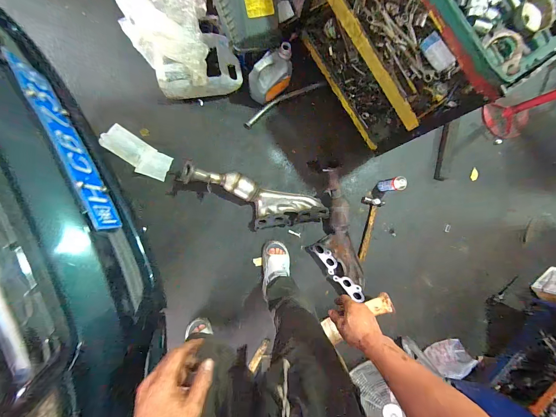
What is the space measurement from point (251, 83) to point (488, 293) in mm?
1637

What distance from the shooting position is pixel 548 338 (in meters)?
1.303

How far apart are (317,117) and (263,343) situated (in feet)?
3.724

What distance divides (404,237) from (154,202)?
4.514 feet

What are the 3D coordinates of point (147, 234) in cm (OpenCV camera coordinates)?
(-61.9, 12.5, 126.9)

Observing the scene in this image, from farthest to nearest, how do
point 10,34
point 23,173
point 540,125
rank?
point 540,125 → point 10,34 → point 23,173

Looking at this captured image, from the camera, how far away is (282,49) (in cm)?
108.9

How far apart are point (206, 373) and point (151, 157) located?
41.57 inches

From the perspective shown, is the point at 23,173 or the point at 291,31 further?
the point at 291,31

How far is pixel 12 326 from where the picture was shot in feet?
1.386

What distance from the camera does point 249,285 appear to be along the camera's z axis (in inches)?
53.26

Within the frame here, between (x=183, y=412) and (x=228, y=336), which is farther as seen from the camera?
(x=228, y=336)

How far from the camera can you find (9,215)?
1.580 feet

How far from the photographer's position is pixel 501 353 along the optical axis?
139.4cm

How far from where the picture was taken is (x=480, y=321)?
1.458m

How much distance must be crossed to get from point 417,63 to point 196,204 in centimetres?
112.4

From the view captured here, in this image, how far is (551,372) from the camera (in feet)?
4.173

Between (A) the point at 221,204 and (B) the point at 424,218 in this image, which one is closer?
(A) the point at 221,204

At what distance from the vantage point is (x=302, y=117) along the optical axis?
1.332 metres

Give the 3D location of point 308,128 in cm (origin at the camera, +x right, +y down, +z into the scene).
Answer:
(15.3, -40.1, 134.3)

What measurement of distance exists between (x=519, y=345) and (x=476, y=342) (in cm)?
17.9

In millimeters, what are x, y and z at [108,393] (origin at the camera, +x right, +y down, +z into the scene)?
(-360, 393, 570)

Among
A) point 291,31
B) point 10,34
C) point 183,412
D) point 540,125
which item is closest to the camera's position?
point 183,412
